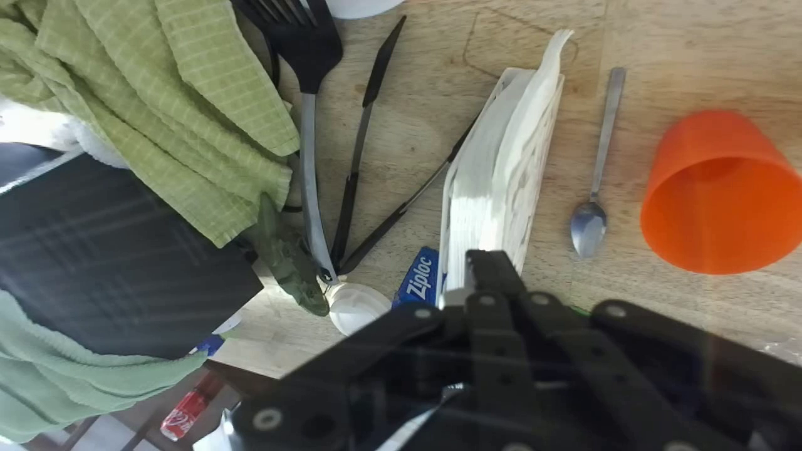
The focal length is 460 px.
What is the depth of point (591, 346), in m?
0.099
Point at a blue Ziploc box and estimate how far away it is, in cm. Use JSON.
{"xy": [419, 276], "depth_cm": 42.6}
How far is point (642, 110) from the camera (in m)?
0.310
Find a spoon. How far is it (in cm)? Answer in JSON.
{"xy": [588, 228], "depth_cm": 36.1}
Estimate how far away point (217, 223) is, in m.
0.495
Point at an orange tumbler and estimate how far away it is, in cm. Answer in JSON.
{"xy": [715, 140], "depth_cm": 24.5}
